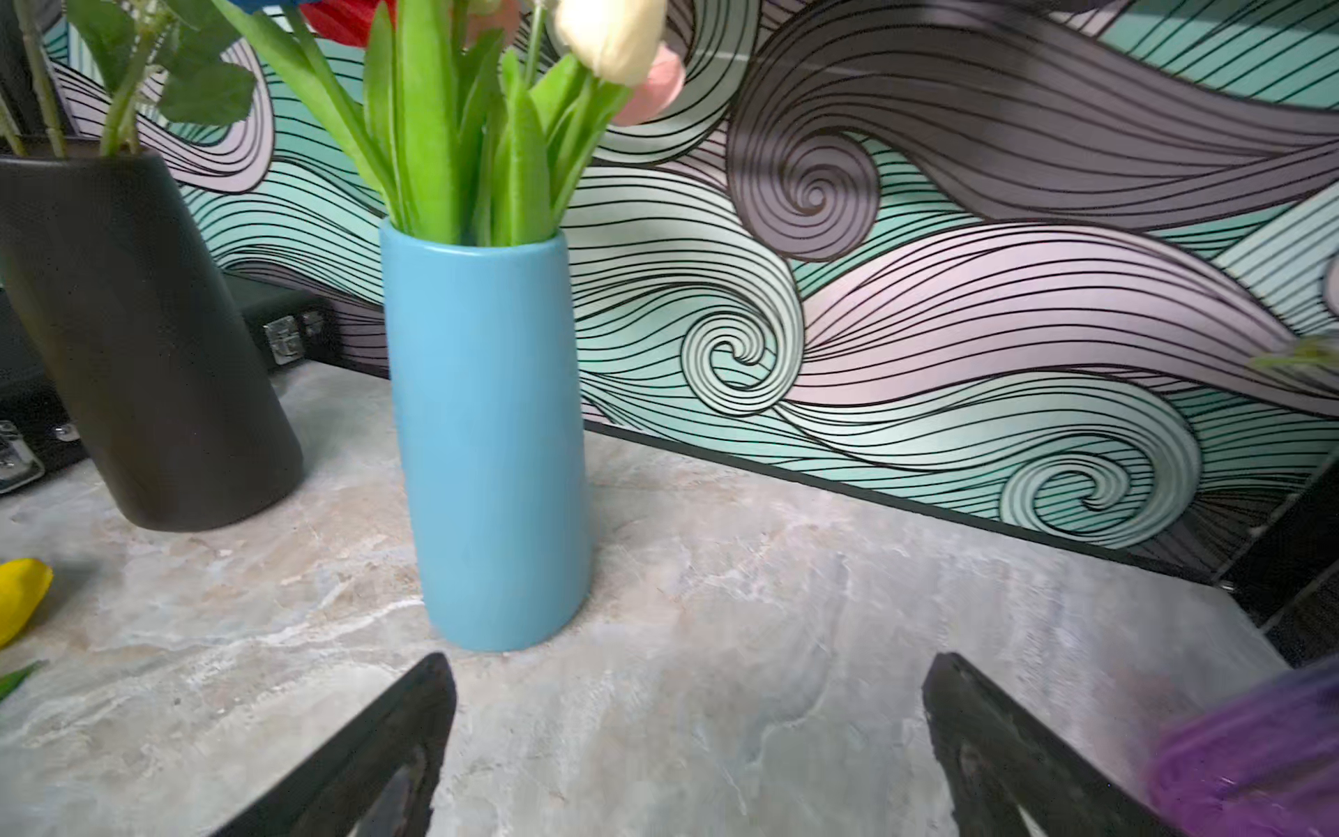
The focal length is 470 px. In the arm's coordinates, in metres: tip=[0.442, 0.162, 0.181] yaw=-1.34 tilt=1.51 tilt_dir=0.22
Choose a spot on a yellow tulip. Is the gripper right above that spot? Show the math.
Yellow tulip: pixel (611, 33)
Where the gripper would land: below the picture
Error right in the picture ≈ -0.039 m
Error up in the picture ≈ 0.131 m
Picture right, in the arm's axes = (cos(yaw), sin(yaw)) = (cos(-1.34), sin(-1.34)) = (0.229, -0.973)
Picture up, in the arm's axes = (-sin(yaw), cos(yaw)) = (0.973, 0.229)
Move = error right × picture right + error up × picture up = -0.039 × (0.229, -0.973) + 0.131 × (0.973, 0.229) = (0.119, 0.068) m
Goal = tip + move = (0.442, 0.162) + (0.119, 0.068) = (0.561, 0.230) m
Distance to move = √(0.119² + 0.068²) = 0.137 m
Lined up (within 0.02 m)? 0.137 ≥ 0.02, so no
